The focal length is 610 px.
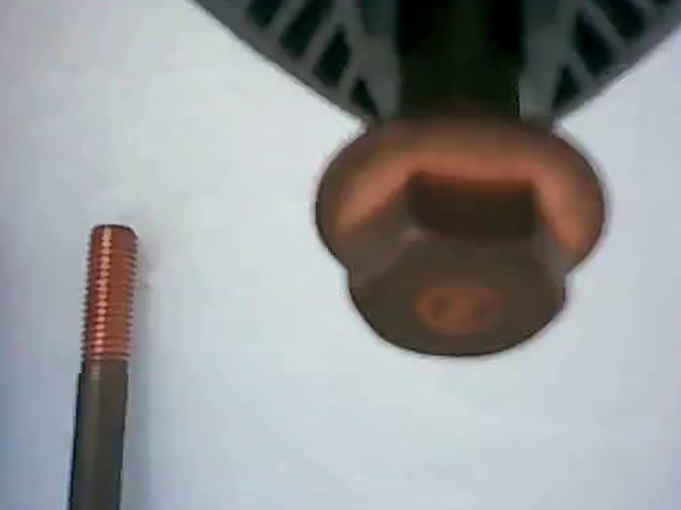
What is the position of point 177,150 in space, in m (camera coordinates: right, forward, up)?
(-0.066, 0.243, 0.042)

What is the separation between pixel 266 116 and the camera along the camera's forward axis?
9.68 inches

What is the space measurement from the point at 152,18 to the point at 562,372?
0.234 meters

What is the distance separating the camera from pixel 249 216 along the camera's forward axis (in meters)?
0.253

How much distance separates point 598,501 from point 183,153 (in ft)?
0.828

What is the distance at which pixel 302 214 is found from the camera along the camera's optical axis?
0.843 ft

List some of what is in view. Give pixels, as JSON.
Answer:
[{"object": "copper hex-head bolt", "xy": [460, 238]}]

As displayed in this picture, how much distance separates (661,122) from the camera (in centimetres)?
27.4

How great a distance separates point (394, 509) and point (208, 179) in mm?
173

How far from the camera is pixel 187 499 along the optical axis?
0.893 ft

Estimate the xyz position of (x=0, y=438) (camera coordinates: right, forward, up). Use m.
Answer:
(-0.144, 0.252, -0.078)

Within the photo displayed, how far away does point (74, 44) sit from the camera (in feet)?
0.748

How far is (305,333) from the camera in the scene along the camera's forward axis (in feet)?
0.879

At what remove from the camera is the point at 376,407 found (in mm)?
280

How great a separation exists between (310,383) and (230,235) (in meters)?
0.075
